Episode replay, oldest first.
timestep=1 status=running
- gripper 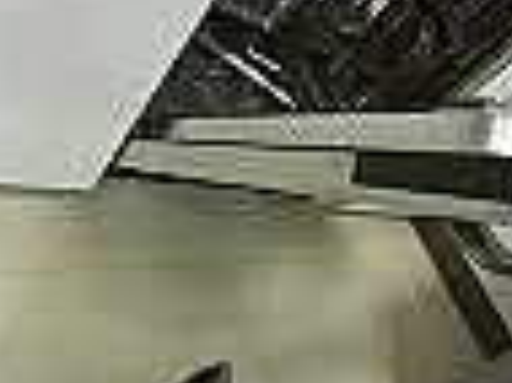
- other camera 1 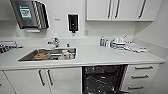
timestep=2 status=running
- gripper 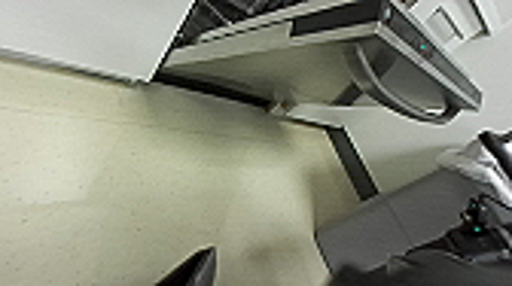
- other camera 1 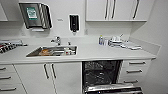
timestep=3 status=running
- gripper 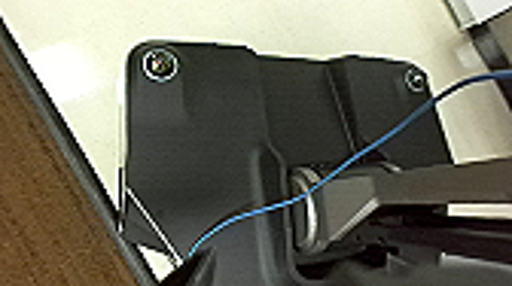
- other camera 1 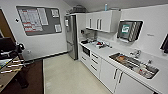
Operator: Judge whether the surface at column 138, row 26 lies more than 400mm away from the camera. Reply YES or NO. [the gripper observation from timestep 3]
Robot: YES
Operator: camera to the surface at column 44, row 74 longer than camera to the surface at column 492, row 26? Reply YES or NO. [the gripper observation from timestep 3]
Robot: NO
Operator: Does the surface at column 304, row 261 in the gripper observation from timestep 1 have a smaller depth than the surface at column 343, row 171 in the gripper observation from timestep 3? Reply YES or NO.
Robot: NO
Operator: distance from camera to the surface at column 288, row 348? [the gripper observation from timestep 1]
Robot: Around 1116mm
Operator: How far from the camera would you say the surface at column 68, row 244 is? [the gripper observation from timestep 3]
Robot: Around 660mm
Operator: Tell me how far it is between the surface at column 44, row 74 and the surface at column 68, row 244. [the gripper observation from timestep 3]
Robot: Around 406mm
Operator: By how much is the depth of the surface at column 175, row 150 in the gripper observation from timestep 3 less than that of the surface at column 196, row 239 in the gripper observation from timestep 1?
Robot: 751mm
